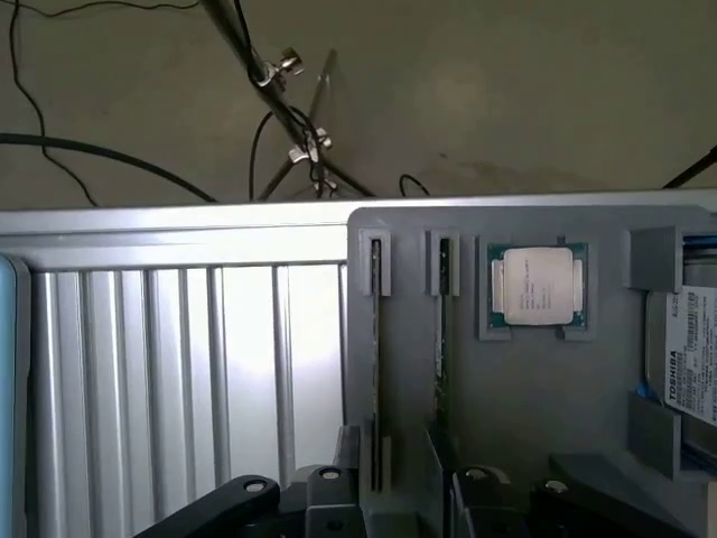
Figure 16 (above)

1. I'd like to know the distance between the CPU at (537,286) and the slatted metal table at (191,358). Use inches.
8.1 in
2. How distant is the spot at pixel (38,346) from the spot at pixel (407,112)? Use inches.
40.1 in
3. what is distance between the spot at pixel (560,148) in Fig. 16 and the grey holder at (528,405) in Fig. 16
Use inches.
40.8 in
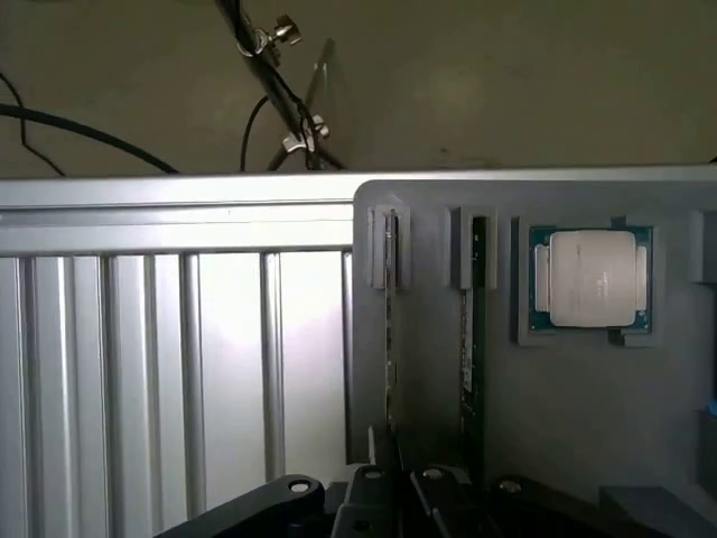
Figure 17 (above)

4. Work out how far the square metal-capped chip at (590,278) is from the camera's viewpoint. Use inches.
7.5 in
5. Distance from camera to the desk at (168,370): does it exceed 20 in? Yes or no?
No
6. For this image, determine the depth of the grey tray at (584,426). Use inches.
8.1 in
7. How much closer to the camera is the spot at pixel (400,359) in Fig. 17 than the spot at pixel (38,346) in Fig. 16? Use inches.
2.4 in
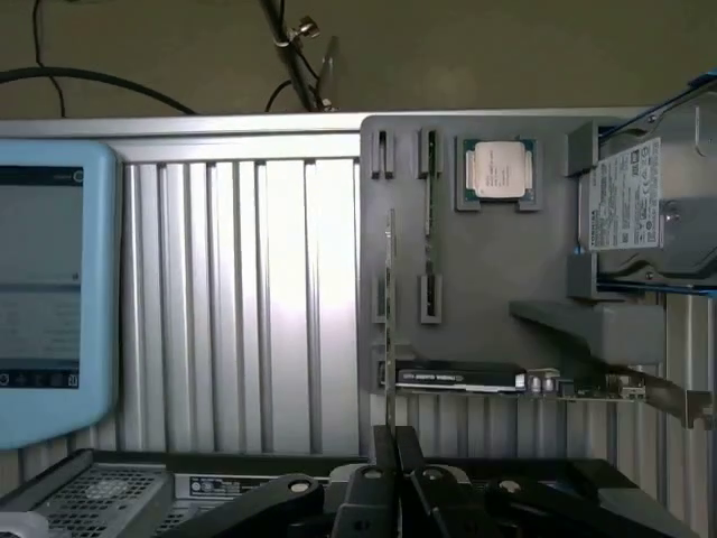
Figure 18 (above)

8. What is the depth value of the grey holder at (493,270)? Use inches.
13.5 in
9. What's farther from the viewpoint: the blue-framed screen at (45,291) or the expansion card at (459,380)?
The blue-framed screen
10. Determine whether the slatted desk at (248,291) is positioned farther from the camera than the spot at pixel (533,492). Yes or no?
Yes
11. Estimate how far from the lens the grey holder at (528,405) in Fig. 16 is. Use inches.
10.0 in
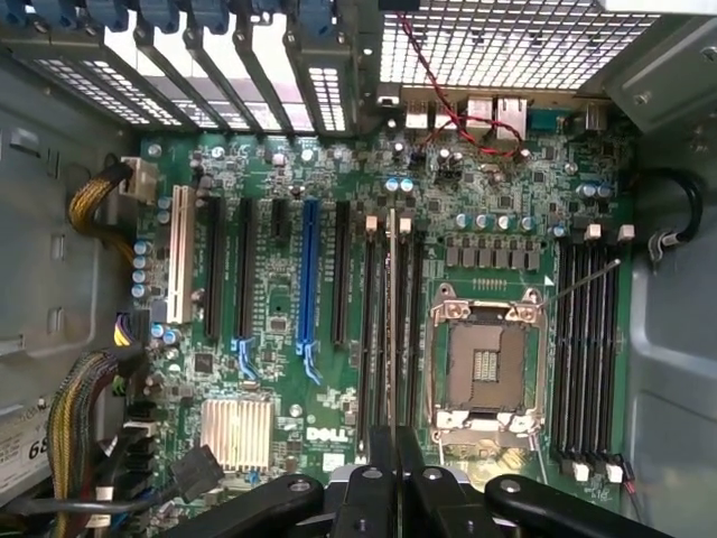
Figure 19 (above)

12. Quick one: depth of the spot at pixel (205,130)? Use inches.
11.3 in
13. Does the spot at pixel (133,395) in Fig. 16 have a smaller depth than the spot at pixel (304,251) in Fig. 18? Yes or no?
Yes
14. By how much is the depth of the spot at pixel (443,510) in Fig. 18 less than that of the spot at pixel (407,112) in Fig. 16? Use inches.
40.8 in
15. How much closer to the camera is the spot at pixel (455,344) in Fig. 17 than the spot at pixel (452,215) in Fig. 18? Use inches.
5.4 in
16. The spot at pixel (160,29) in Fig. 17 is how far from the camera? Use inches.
42.9 in
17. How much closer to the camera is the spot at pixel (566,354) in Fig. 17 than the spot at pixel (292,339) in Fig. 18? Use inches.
5.9 in
